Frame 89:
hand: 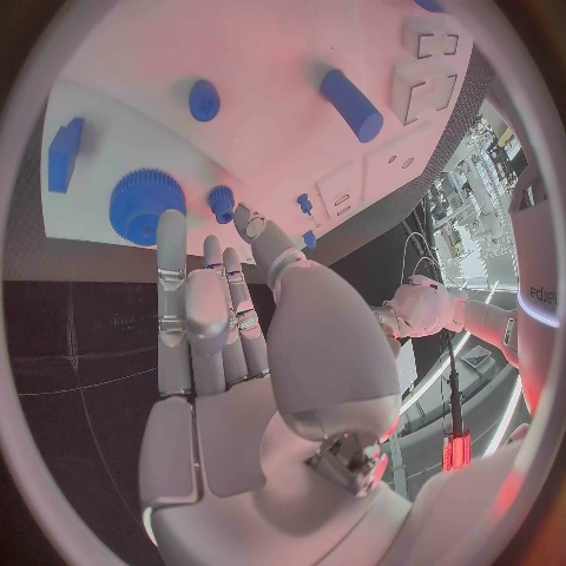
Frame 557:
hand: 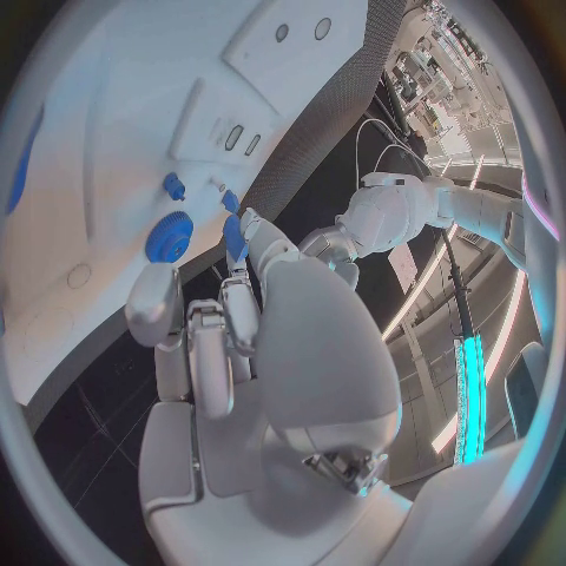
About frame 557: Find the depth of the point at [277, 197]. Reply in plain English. Looking through the camera, the point at [277, 197] is about 469 mm away.
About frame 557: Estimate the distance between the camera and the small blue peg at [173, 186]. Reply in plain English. The estimated depth of the small blue peg at [173, 186] from the camera is 107 mm.
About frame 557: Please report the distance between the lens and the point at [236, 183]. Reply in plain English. The z-distance from the camera to the point at [236, 183] is 215 mm.
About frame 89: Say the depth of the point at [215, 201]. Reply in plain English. The distance from the camera to the point at [215, 201] comes out to 123 mm.
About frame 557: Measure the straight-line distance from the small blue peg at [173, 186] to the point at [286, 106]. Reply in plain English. The real-world distance between the small blue peg at [173, 186] and the point at [286, 106] is approximately 146 mm.
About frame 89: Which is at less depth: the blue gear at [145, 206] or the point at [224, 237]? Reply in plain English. Measured from the camera, the closer of the blue gear at [145, 206] and the point at [224, 237] is the blue gear at [145, 206].
